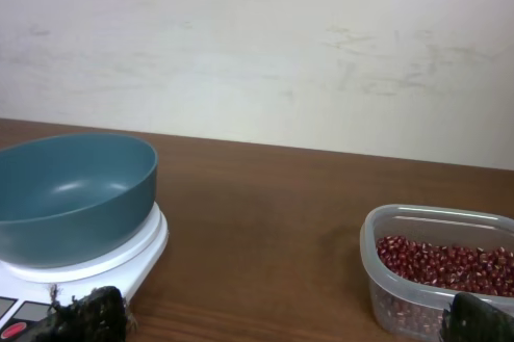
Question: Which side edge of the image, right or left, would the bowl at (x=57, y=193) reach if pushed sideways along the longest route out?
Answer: right

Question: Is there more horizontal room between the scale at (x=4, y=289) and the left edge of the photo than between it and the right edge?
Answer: no

